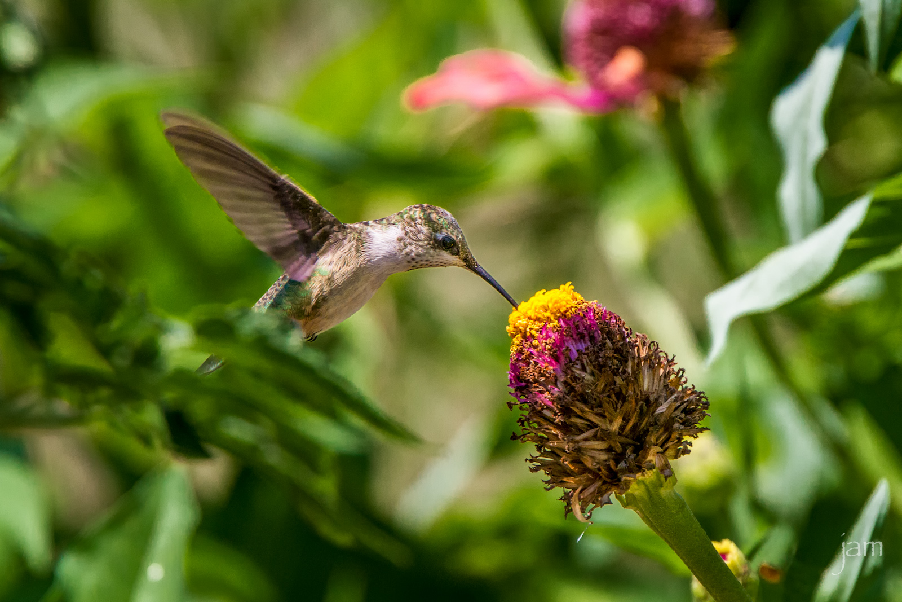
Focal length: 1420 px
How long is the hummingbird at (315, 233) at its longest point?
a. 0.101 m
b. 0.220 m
a
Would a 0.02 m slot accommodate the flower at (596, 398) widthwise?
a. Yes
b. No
b
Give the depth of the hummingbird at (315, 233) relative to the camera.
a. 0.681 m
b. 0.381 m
b
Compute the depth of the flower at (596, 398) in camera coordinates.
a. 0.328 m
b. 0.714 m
a
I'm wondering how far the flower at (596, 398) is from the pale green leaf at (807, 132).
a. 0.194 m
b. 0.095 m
b
